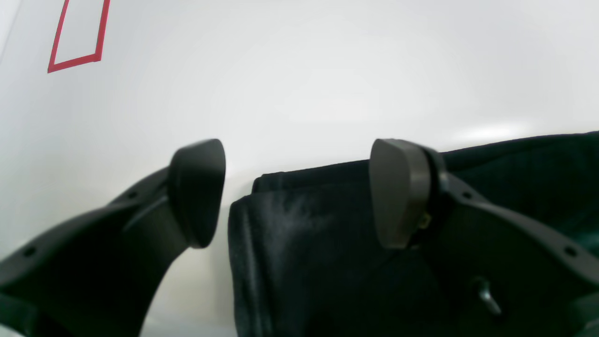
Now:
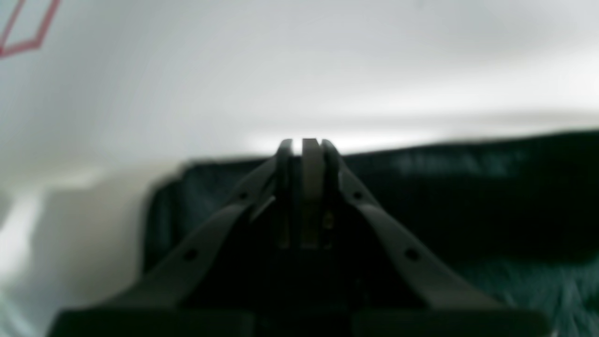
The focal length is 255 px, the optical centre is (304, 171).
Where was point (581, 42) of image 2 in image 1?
out of view
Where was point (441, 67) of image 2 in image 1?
[533, 41]
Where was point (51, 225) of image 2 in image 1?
hidden
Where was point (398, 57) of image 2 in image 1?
[475, 35]
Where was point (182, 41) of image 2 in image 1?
[233, 45]
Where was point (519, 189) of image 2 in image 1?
out of view
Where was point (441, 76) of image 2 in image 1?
[533, 52]
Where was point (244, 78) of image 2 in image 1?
[299, 79]
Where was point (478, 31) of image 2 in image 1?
out of view
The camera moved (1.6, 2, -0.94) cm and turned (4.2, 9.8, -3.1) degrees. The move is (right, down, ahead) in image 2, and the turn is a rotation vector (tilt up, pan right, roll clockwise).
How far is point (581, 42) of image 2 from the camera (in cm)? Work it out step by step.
Same point in image 1: out of view, so can't triangulate
Depth by eye ~ 21.1 cm
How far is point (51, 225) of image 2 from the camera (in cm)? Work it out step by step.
Same point in image 1: hidden, so can't triangulate
Depth by eye ~ 21.2 cm
